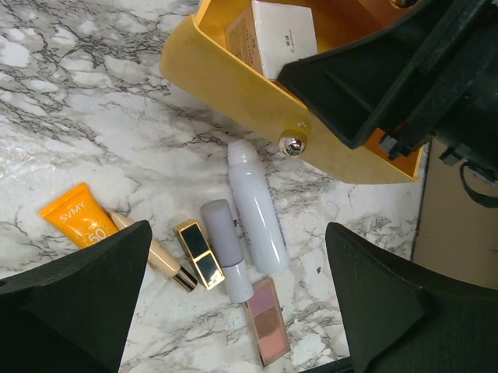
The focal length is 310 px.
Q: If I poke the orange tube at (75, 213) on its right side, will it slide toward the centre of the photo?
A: no
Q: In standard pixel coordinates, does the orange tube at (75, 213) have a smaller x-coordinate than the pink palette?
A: yes
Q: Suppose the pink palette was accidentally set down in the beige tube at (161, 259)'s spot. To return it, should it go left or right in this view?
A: right
